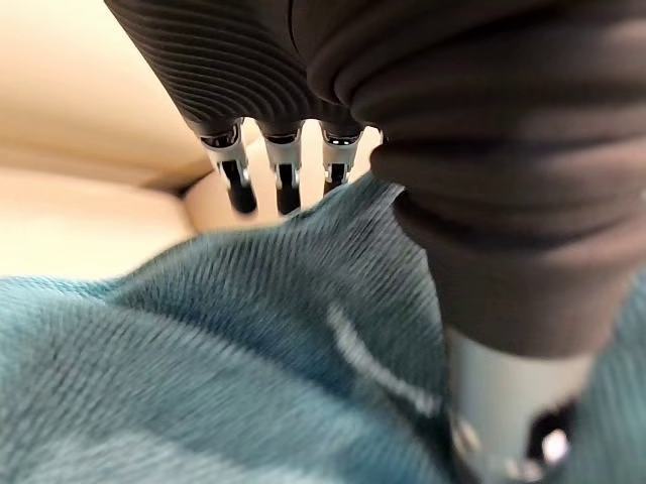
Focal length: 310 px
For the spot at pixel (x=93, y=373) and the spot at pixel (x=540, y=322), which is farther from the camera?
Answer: The spot at pixel (x=93, y=373)
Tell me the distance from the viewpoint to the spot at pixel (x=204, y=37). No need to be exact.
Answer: 8 cm
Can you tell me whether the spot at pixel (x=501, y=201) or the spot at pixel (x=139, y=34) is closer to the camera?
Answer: The spot at pixel (x=501, y=201)
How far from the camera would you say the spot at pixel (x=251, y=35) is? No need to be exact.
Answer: 7 cm
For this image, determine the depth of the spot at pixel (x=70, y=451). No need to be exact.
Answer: 8 cm
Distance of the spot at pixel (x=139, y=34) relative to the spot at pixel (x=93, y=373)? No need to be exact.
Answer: 9 cm
